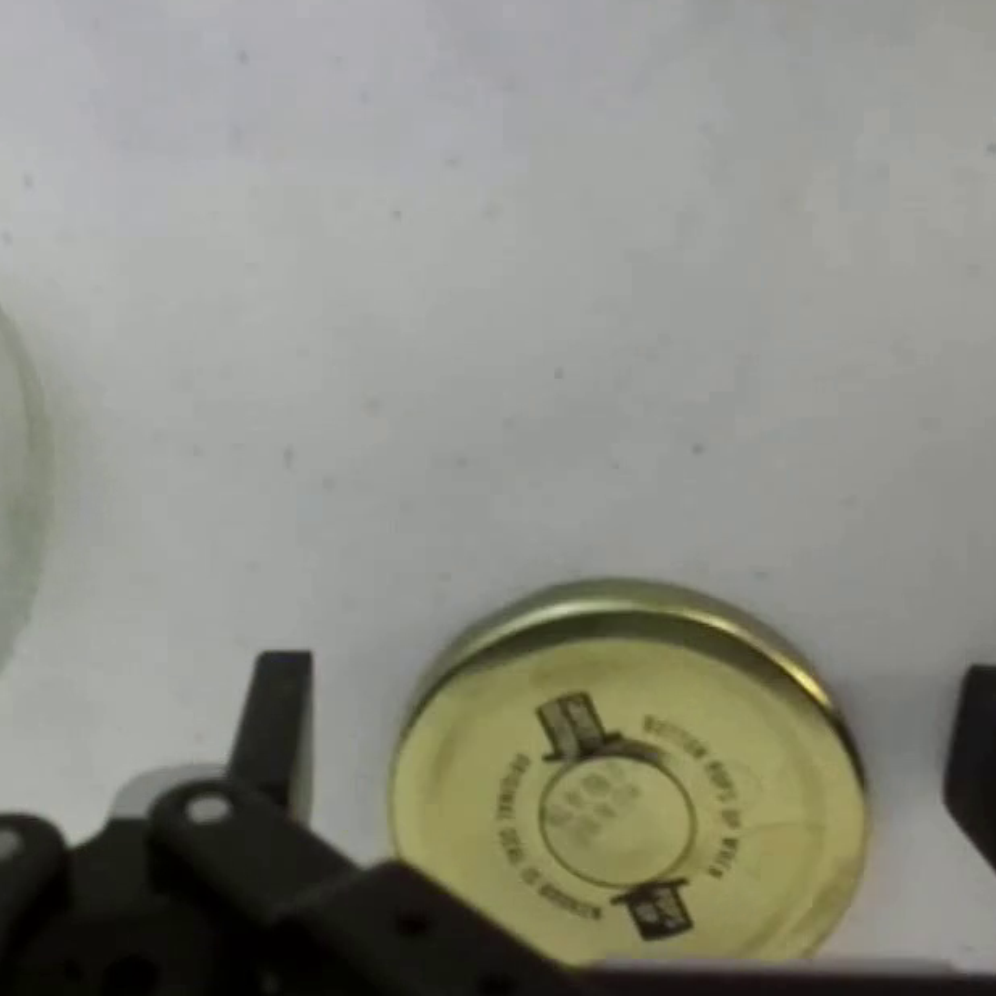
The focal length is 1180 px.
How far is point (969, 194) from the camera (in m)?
0.141
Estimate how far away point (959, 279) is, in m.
0.144
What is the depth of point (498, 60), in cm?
14.4
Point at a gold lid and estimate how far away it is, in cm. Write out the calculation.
Pixel: (622, 782)
Edge pixels: (393, 774), (855, 766)
Apparent span = sqrt((855 - 393)^2 + (774 - 766)^2) = 462 px
Physical span ≈ 6.3 cm
Depth = focal length * physical span / apparent span = 1180 * 6.3 / 462 = 16.1 cm
